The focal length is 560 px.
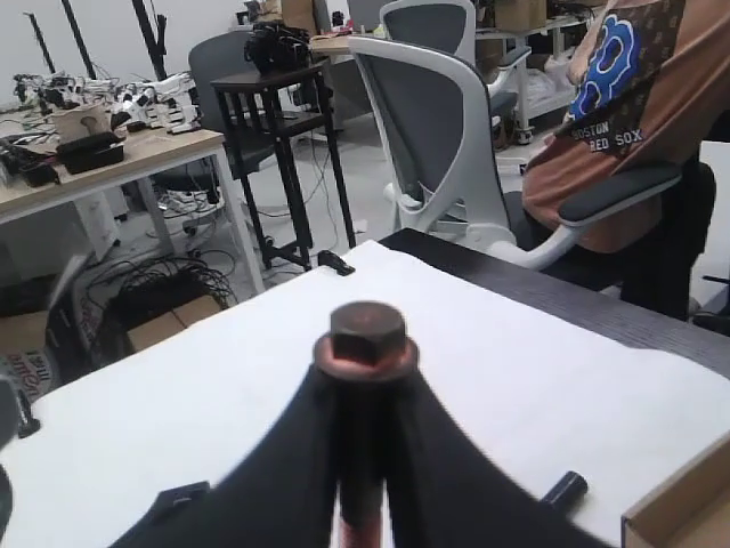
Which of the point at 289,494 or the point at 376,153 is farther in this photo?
the point at 376,153

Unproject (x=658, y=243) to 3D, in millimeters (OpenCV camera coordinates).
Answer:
(718, -12, 1384)

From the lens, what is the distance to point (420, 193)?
134.2 centimetres

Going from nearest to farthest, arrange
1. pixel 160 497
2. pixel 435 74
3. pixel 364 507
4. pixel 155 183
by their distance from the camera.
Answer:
1. pixel 364 507
2. pixel 160 497
3. pixel 435 74
4. pixel 155 183

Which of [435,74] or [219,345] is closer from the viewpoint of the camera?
[219,345]

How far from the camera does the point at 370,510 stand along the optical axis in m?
0.114

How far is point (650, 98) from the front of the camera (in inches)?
40.61

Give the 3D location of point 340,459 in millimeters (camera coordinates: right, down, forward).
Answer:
(-5, 40, 107)

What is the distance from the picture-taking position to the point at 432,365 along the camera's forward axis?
562mm

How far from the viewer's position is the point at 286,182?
2.210 meters

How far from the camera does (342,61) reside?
3928mm

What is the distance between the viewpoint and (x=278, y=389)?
22.40 inches

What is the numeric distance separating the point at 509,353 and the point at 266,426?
9.68 inches

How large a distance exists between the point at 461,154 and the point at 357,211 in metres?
1.794

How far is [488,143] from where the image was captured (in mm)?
1032

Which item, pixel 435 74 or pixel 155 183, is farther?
pixel 155 183

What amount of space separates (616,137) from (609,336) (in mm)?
669

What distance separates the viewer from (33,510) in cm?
47.7

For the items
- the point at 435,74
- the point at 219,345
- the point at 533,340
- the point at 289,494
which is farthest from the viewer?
the point at 435,74

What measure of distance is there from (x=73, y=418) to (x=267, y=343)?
0.211 m

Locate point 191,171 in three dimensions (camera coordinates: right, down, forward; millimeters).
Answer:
(-756, -332, 2420)

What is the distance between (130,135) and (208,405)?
1.587 meters

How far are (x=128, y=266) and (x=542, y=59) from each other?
8.966 feet
